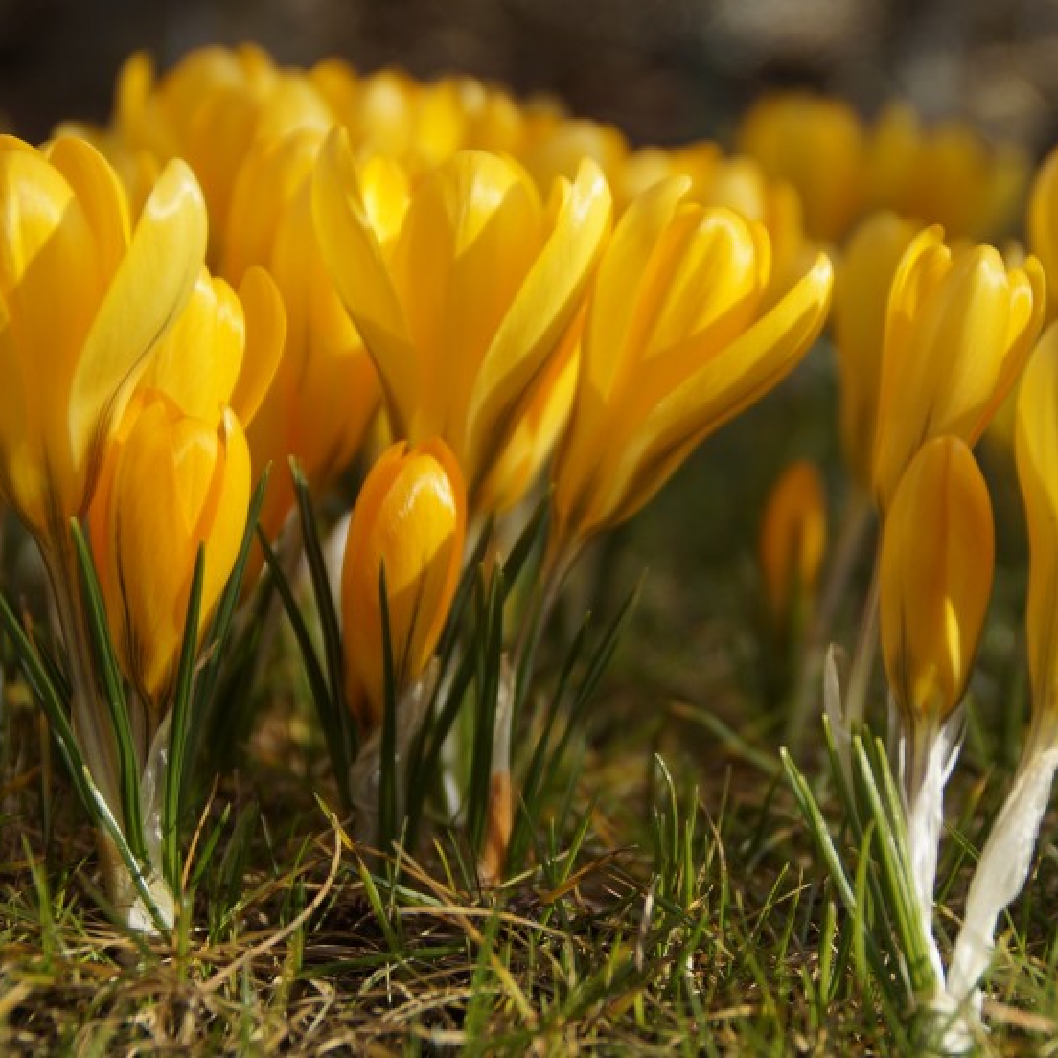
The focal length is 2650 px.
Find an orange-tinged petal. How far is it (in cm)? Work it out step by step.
Pixel: (137, 305)
Edges: (79, 505), (190, 171)
Span in the image = √((190 - 79)² + (505 - 171)²) = 352 px
Physical span ≈ 3.7 cm
Distance = focal length · physical span / span in the image = 2650 · 3.7 / 352 = 27.9 cm
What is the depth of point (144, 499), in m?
0.287
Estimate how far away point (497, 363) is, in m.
0.302
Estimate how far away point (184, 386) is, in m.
0.295
